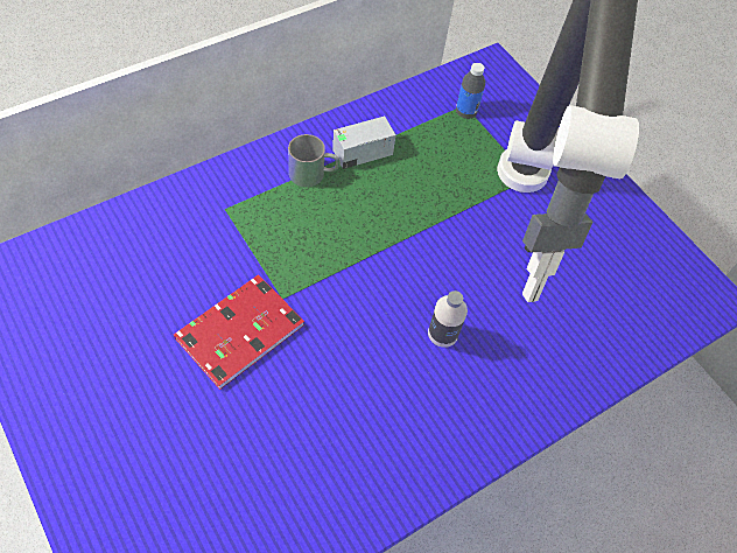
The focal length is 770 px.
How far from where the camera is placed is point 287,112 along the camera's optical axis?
2158 millimetres

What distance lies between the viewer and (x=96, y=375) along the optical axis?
148.8cm

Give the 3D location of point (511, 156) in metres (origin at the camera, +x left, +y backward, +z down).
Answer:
(-0.320, -1.729, -0.268)

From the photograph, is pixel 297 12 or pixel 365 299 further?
pixel 297 12

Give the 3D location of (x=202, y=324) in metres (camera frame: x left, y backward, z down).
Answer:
(0.333, -1.542, 0.097)

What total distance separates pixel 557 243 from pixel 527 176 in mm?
543

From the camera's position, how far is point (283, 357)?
1.538 m

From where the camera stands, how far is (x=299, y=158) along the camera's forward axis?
179.0cm

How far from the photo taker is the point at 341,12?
1.971 m

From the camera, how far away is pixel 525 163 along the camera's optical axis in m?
1.745

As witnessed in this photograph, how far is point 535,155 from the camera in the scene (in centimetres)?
171.5

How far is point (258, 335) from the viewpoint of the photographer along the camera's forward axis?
5.049 ft

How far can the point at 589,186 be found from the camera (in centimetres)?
117.8

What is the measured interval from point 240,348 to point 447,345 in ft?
1.366

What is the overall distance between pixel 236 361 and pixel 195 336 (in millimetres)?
99

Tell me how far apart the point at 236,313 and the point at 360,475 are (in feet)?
1.351

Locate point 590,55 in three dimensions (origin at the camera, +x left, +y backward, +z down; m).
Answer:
(-0.336, -1.170, -0.335)

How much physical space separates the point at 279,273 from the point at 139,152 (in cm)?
59.5

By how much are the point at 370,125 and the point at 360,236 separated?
0.274 meters
